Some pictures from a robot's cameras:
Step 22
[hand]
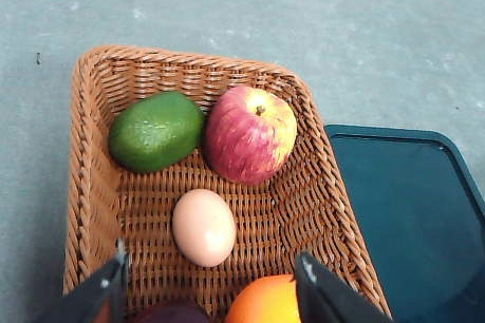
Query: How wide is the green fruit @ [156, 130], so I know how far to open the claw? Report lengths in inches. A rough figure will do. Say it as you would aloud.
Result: Two inches.
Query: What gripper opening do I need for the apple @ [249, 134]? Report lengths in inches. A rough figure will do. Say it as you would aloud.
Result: Three inches.
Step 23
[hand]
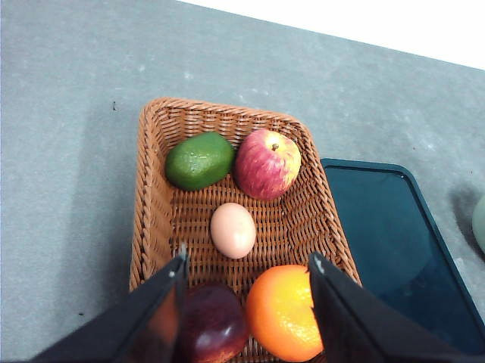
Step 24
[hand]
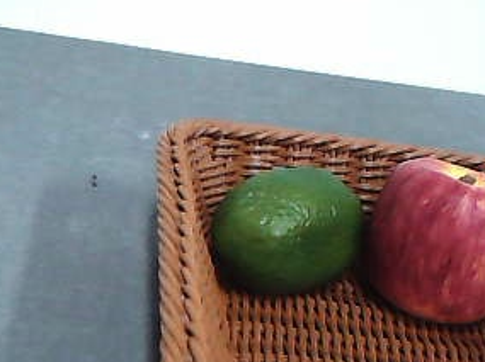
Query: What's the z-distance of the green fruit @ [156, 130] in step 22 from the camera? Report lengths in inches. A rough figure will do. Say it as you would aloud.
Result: Fourteen inches.
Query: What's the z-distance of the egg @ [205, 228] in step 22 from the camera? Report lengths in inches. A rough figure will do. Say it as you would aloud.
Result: Thirteen inches.
